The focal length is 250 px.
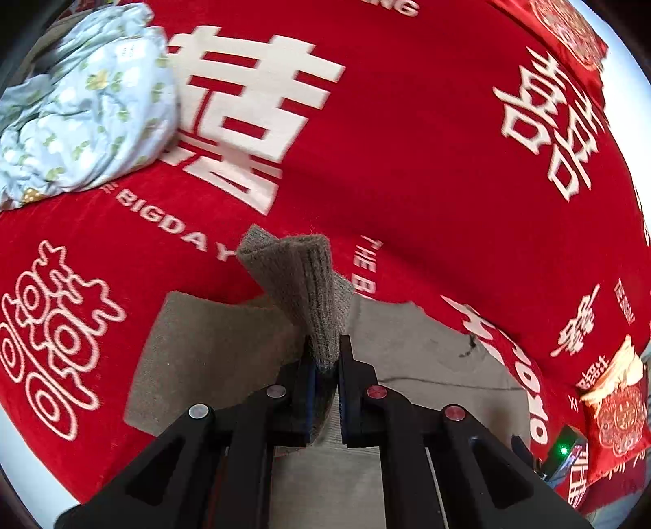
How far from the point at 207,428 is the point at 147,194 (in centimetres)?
34.4

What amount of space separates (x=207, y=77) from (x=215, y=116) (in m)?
0.081

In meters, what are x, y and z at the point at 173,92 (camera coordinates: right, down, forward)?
(-0.239, -0.285, 0.252)

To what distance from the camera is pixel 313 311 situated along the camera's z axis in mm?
94

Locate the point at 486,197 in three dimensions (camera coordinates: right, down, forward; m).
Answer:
(0.237, -0.120, 0.307)

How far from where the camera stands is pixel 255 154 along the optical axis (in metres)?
0.344

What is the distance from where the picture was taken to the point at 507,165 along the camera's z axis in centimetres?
28.0

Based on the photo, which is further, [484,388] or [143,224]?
[484,388]

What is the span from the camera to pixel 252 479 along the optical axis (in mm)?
45

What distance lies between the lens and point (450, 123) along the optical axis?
28.2 cm

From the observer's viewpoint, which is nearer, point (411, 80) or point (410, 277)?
point (411, 80)

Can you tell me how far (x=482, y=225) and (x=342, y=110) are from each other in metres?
0.270

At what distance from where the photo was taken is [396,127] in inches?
11.93

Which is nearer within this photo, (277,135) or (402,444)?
(402,444)

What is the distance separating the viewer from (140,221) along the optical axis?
0.245m

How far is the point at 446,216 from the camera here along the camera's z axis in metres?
0.330

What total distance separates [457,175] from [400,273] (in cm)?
18.9

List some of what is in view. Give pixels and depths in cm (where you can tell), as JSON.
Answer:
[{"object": "red cover", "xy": [407, 163], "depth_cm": 31.5}, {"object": "crumpled pale blue floral garment", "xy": [81, 110]}, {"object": "grey sweater", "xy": [309, 285], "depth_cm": 8.8}]
